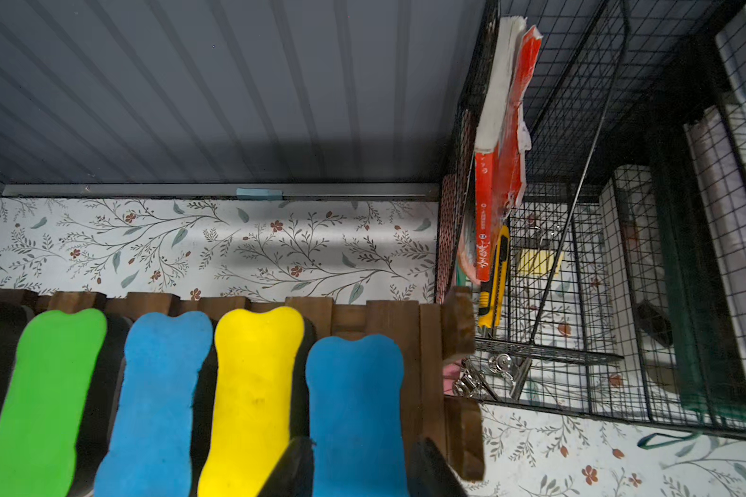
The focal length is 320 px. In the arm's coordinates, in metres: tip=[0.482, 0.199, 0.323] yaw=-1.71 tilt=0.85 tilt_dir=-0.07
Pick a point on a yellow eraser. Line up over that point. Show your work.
Yellow eraser: pixel (256, 341)
Going straight down, the gripper lands at: (370, 447)
Gap right in the image ≈ -0.046 m
Gap up in the image ≈ 0.036 m
Image right, in the arm's axes = (cos(yaw), sin(yaw)) = (cos(-1.71), sin(-1.71)) = (-0.139, -0.990)
Image up, in the arm's axes = (-sin(yaw), cos(yaw)) = (0.990, -0.139)
Move = gap right × image right + gap up × image up = -0.046 × (-0.139, -0.990) + 0.036 × (0.990, -0.139) = (0.042, 0.041) m
Goal = tip + move = (0.482, 0.199) + (0.042, 0.041) = (0.524, 0.240) m
Distance to move = √(0.042² + 0.041²) = 0.059 m
Lined up already (within 0.02 m)? 0.059 ≥ 0.02, so no
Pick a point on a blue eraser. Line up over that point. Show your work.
Blue eraser: pixel (143, 478)
Going straight down, the gripper lands at: (370, 447)
Gap right in the image ≈ -0.083 m
Gap up in the image ≈ -0.012 m
Image right, in the arm's axes = (cos(yaw), sin(yaw)) = (cos(-1.71), sin(-1.71)) = (-0.139, -0.990)
Image up, in the arm's axes = (-sin(yaw), cos(yaw)) = (0.990, -0.139)
Move = gap right × image right + gap up × image up = -0.083 × (-0.139, -0.990) + (-0.012) × (0.990, -0.139) = (0.000, 0.084) m
Goal = tip + move = (0.482, 0.199) + (0.000, 0.084) = (0.482, 0.283) m
Distance to move = √(0.000² + 0.084²) = 0.084 m
Lined up already (within 0.02 m)? 0.084 ≥ 0.02, so no
